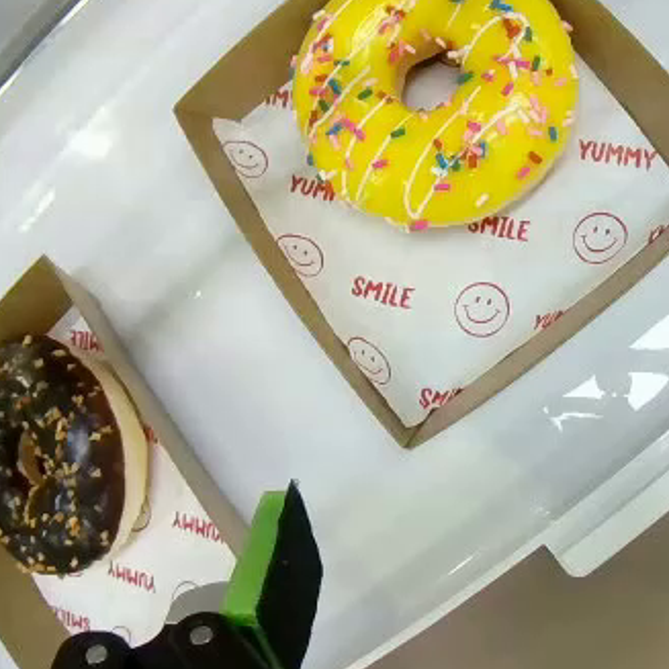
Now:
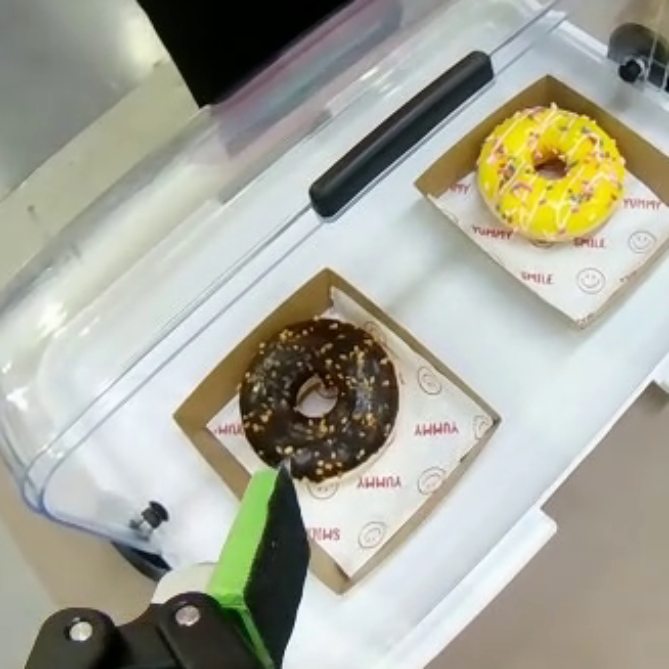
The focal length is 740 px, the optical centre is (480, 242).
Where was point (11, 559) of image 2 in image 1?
hidden
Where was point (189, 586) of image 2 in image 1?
on the gripper
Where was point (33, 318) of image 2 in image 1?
out of view
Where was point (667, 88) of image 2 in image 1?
out of view
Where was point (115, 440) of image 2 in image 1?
out of view
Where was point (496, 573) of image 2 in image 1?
out of view
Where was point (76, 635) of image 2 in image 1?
on the gripper
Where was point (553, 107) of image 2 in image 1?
out of view
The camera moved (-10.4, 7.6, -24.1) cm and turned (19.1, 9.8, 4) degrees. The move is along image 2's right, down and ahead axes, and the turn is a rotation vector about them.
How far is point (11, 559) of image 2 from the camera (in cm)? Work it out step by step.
Same point in image 1: hidden, so can't triangulate
Depth ≈ 119.6 cm
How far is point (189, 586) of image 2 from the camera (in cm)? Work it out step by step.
Same point in image 1: it moves with the camera, so can't triangulate
Depth ≈ 10.4 cm
